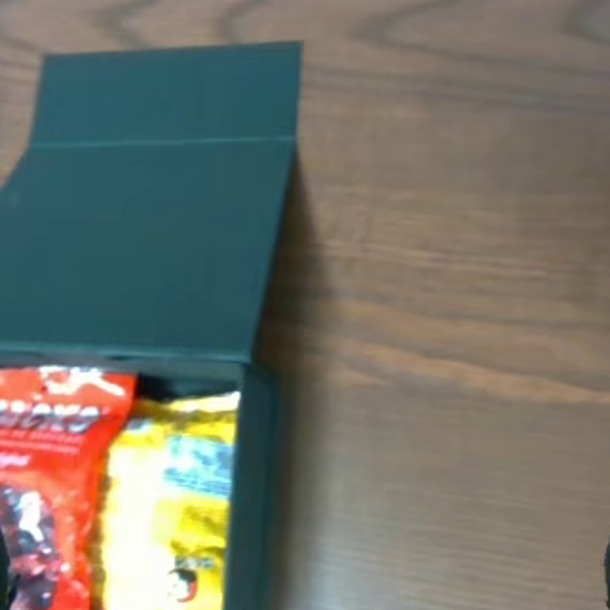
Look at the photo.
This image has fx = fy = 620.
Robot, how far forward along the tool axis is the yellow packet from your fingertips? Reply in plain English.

The forward distance from the fingertips along the tool axis to the yellow packet is 181 millimeters.

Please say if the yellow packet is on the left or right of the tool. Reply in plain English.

Measured against the claw, the yellow packet lies left.

